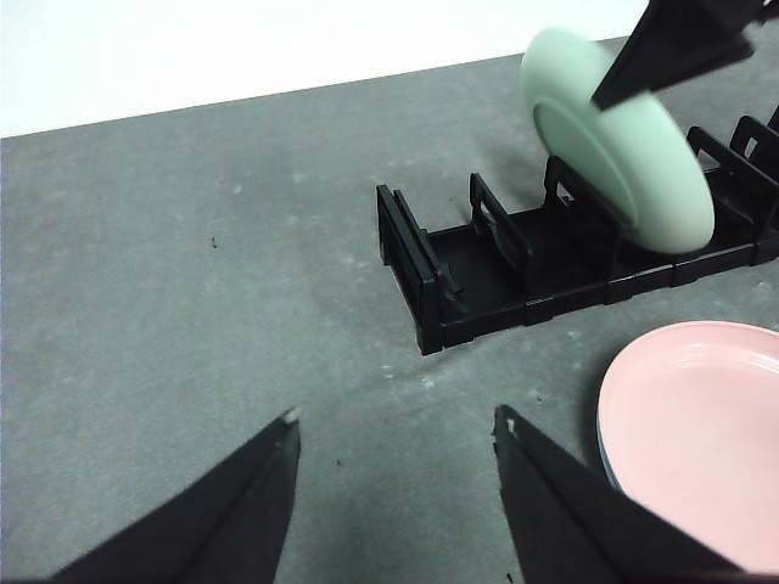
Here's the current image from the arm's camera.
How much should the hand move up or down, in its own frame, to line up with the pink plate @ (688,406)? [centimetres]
down: 13.1
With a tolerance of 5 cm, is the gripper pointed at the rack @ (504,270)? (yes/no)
No
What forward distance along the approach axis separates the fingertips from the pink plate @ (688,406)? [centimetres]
21.7
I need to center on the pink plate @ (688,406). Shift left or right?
right
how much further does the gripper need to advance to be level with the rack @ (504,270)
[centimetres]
33.9
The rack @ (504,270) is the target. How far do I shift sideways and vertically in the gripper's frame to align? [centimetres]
right: 8.8, then down: 7.5
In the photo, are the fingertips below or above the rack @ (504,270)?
Below
